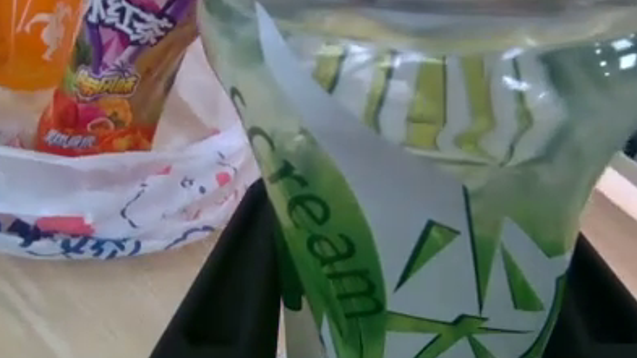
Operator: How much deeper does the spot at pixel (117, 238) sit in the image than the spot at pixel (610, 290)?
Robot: By about 8.0 inches.
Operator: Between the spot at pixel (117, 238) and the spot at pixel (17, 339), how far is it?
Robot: 2.6 inches
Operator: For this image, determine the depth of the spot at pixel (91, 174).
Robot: The depth is 11.0 inches.
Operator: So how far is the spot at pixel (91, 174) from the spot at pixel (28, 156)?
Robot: Close to 1.1 inches.
